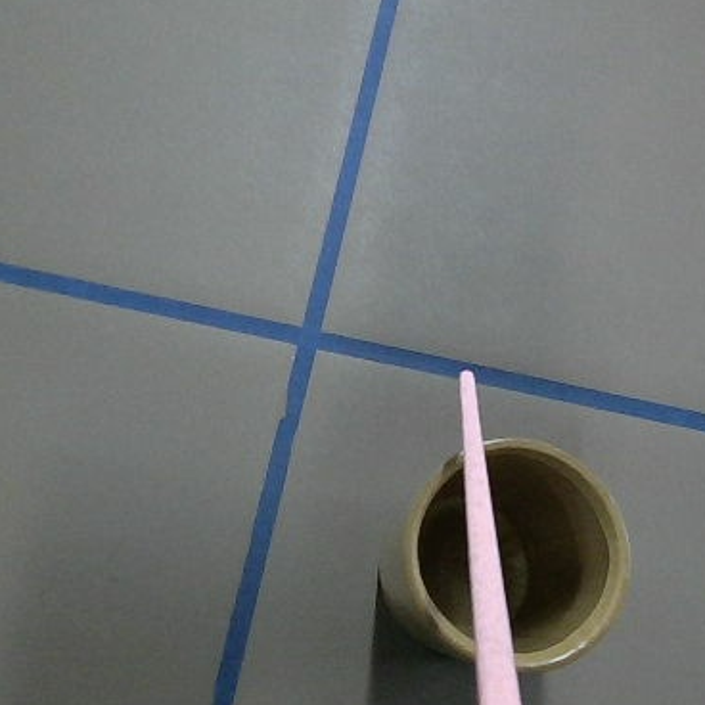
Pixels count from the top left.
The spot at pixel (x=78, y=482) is 0.0 centimeters above the table.
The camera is 44.6 centimeters above the table.
